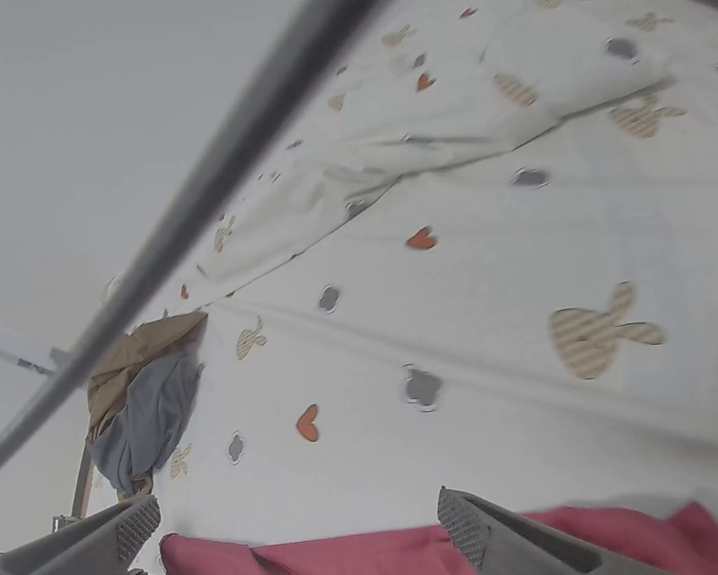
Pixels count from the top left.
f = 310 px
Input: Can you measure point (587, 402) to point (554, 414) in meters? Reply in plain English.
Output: Straight line: 0.025m.
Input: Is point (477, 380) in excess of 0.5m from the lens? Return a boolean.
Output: false
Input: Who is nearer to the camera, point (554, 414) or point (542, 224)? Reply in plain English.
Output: Point (554, 414), by the look of it.
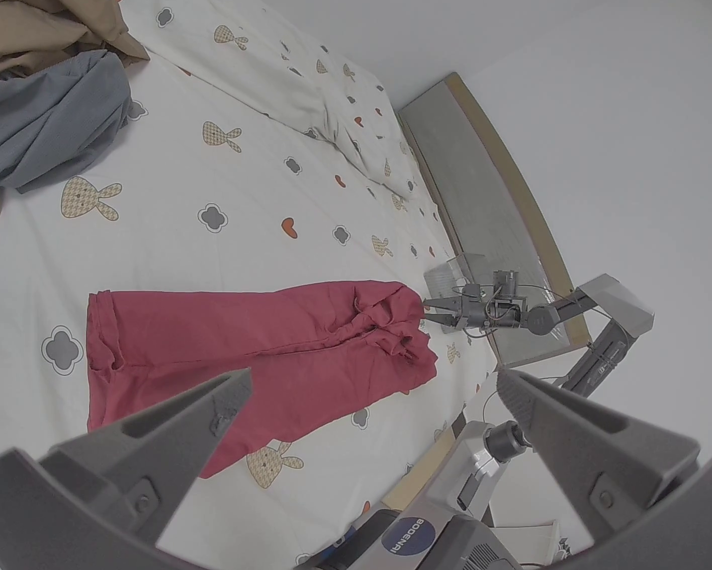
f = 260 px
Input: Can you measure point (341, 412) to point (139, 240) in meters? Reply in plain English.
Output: Straight line: 0.377m.
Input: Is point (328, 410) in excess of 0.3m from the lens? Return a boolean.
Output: true
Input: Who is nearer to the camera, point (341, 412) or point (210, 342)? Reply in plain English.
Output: Point (210, 342), by the look of it.
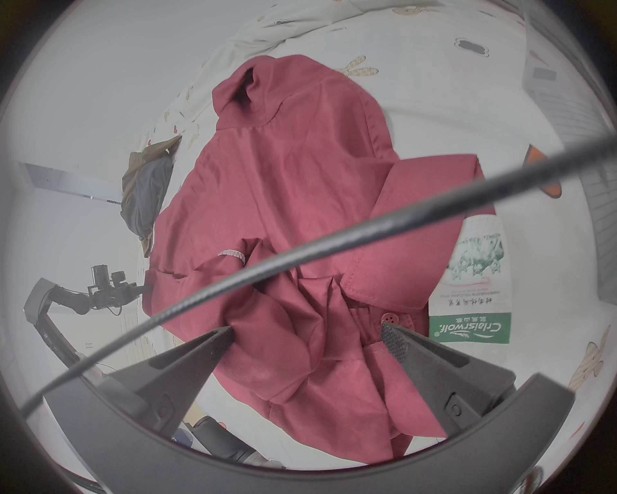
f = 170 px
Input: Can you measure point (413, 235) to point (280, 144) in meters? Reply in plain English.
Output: Straight line: 0.156m.
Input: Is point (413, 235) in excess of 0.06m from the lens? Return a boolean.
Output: true
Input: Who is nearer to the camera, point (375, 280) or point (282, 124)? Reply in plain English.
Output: Point (375, 280), by the look of it.
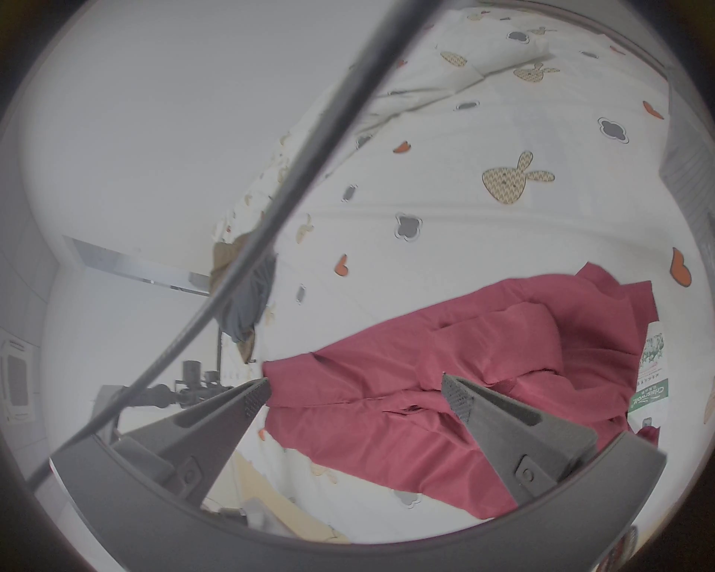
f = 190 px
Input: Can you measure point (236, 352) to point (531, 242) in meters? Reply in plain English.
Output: Straight line: 0.977m.
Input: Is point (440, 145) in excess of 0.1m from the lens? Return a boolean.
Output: true
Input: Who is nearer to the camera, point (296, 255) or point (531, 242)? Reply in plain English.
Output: Point (531, 242), by the look of it.
